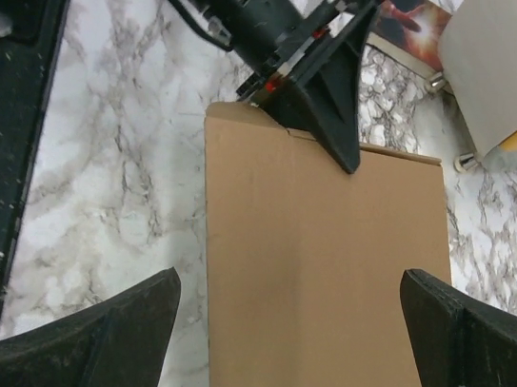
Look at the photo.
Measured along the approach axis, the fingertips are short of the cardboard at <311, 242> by 78 mm.
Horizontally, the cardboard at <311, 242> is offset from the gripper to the right.
